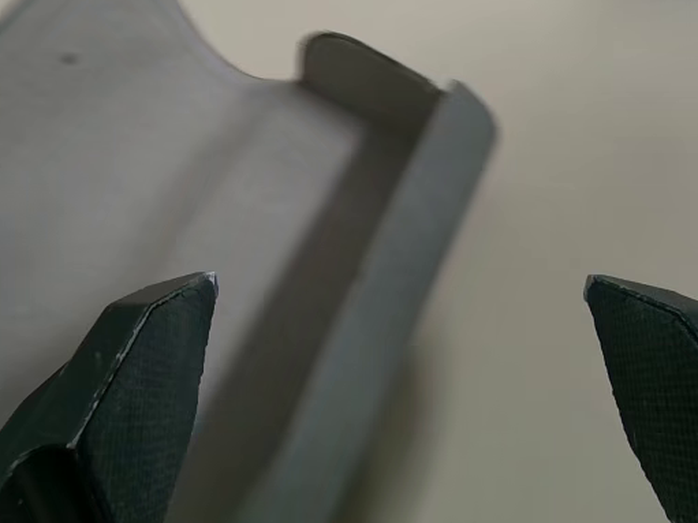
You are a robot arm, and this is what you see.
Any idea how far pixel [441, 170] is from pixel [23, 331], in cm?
9.7 cm.
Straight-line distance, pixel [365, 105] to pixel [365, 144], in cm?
1.1 cm.
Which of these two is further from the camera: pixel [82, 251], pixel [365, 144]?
Pixel [365, 144].
